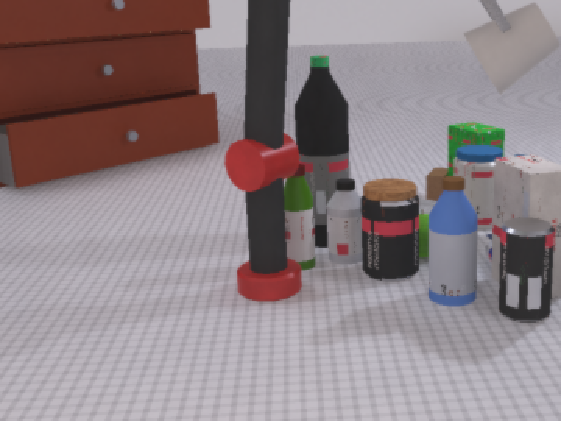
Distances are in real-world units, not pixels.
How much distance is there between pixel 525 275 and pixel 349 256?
0.32m

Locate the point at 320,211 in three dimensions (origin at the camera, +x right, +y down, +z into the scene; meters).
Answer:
(0.065, 0.001, 1.208)

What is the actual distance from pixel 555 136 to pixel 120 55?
3.872ft

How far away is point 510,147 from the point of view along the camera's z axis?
73.93 inches

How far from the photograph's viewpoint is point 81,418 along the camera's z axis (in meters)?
0.78

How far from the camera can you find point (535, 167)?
3.118 feet

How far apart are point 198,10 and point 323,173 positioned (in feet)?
2.94

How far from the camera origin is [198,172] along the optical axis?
5.834ft

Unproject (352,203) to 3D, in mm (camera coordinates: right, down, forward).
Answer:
(111, -11, 1126)

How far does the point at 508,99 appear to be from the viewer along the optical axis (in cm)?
264.7

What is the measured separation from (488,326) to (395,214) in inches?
8.32

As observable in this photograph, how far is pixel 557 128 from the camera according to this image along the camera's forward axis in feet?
6.84

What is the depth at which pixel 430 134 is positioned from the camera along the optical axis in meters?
2.08

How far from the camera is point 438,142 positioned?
1.97 m
